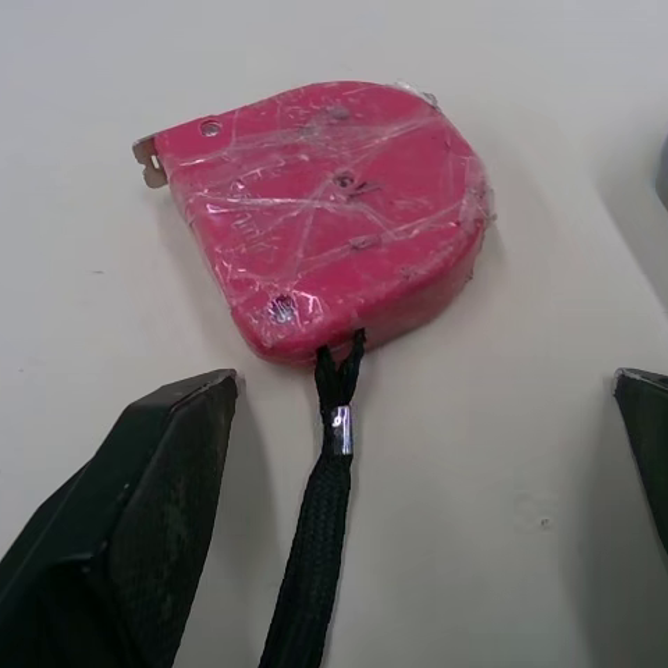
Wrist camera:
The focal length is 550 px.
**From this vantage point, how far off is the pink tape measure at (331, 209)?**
Roughly 4 in.

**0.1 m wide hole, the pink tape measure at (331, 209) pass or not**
Yep.

